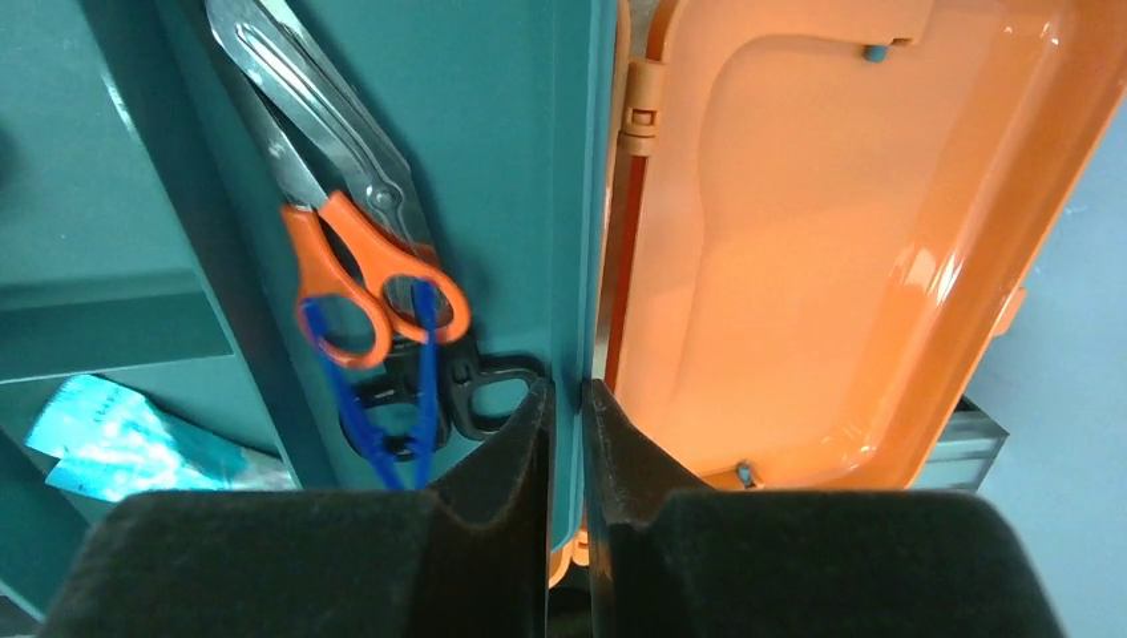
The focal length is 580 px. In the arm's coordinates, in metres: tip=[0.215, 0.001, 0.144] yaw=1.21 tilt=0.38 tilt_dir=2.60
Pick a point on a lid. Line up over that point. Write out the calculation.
Lid: pixel (851, 173)
Spot straight below the gripper: (565, 363)
Offset right in the image ≈ 0.098 m
Offset up in the image ≈ 0.037 m
Image right, in the arm's axes = (cos(yaw), sin(yaw)) = (cos(1.21), sin(1.21)) = (0.353, 0.936)
Image up, in the arm's axes = (-sin(yaw), cos(yaw)) = (-0.936, 0.353)
Move = offset right × image right + offset up × image up = 0.098 × (0.353, 0.936) + 0.037 × (-0.936, 0.353) = (0.000, 0.105) m
Target = tip + move = (0.215, 0.001) + (0.000, 0.105) = (0.215, 0.106) m
Distance to move = √(0.000² + 0.105²) = 0.105 m
Lined up before moving (within 0.02 m)? 0.105 ≥ 0.02, so no
